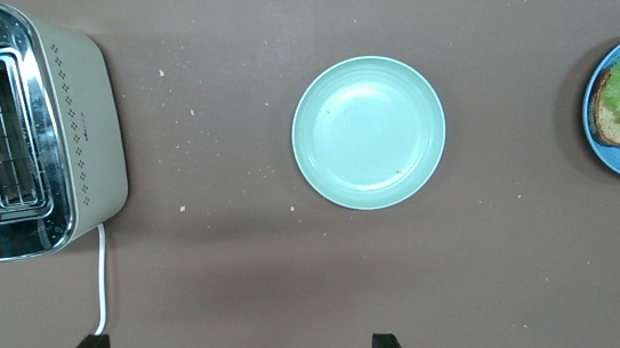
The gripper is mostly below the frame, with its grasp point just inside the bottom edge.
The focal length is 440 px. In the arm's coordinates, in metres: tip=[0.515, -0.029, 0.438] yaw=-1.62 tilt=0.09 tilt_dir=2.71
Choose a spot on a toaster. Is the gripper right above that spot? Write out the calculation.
Toaster: at (32, 80)
Where the gripper would land: (274, 165)
Error right in the picture ~ -0.219 m
Error up in the picture ~ 0.112 m
Picture right, in the arm's axes = (cos(yaw), sin(yaw)) = (cos(-1.62), sin(-1.62)) = (-0.049, -0.999)
Picture up, in the arm's axes = (-sin(yaw), cos(yaw)) = (0.999, -0.049)
Move = error right * picture right + error up * picture up = -0.219 * (-0.049, -0.999) + 0.112 * (0.999, -0.049) = (0.123, 0.213) m
New position = tip + move = (0.515, -0.029) + (0.123, 0.213) = (0.638, 0.184) m
Distance to move = sqrt(0.123**2 + 0.213**2) = 0.246 m
Lined up (within 0.02 m)? 0.246 >= 0.02, so no
